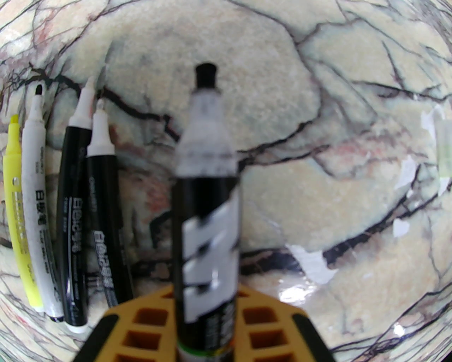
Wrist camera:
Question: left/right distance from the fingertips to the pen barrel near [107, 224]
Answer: 3.5 centimeters to the left

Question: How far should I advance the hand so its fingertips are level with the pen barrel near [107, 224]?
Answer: 1.1 centimeters

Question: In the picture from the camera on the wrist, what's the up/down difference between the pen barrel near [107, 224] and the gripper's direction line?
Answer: 2.3 centimeters up

